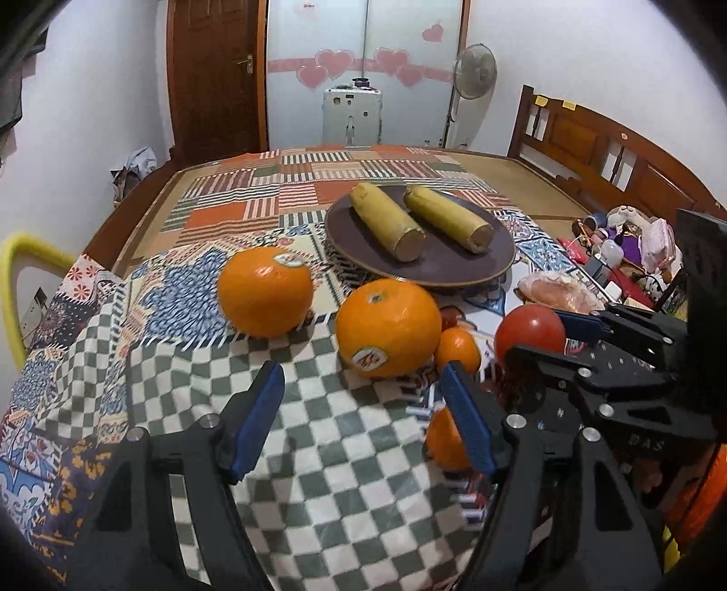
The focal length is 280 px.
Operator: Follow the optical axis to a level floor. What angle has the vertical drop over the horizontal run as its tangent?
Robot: Approximately 43 degrees.
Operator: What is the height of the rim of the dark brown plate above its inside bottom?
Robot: Approximately 0.6 inches.
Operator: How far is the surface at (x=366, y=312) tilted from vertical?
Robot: Approximately 66 degrees.
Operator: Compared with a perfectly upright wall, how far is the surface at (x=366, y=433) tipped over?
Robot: Approximately 90 degrees.
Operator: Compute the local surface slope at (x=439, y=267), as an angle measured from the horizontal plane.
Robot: Approximately 5 degrees.
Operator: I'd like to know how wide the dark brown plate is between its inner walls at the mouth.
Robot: Approximately 7.0 inches.
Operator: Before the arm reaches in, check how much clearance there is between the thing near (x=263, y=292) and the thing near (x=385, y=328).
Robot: Approximately 1.1 inches.
